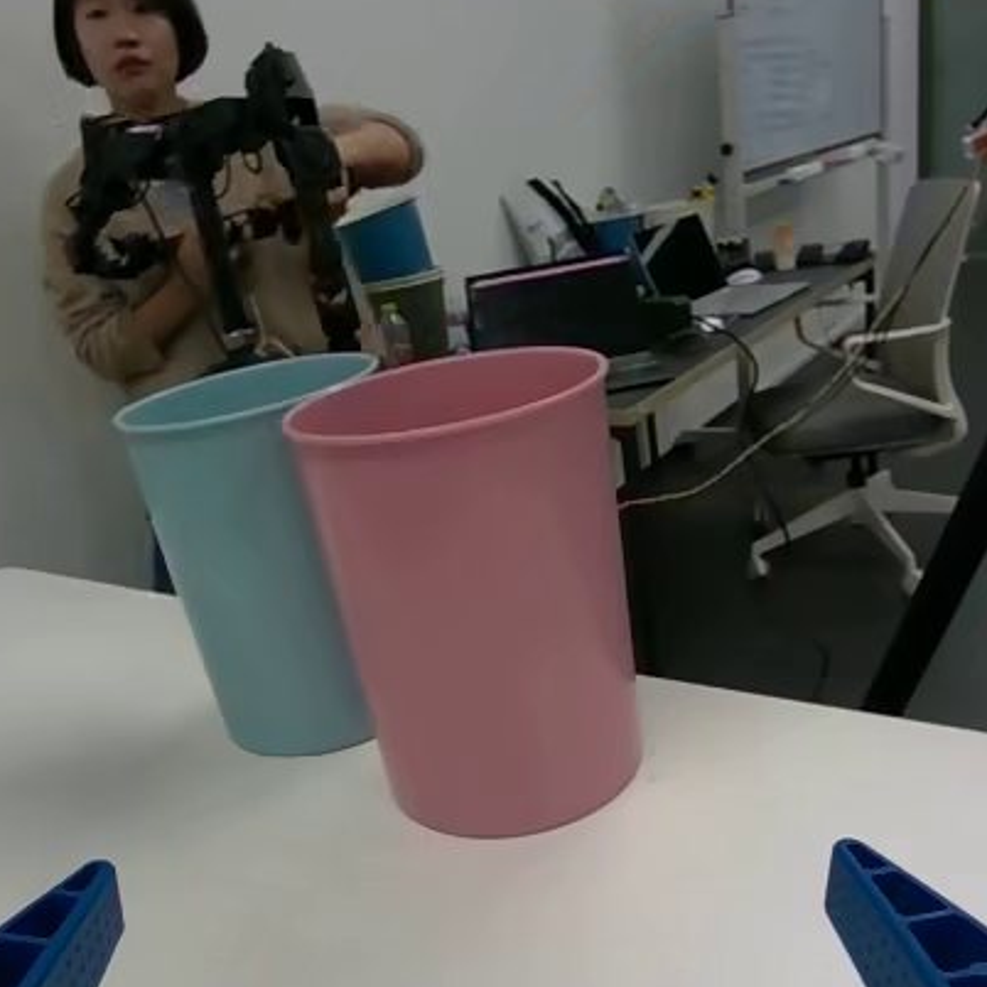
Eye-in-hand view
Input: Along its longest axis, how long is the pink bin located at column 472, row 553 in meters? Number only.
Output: 0.266
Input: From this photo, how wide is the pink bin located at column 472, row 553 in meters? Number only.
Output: 0.139
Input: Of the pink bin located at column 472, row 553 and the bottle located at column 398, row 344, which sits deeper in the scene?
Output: bottle
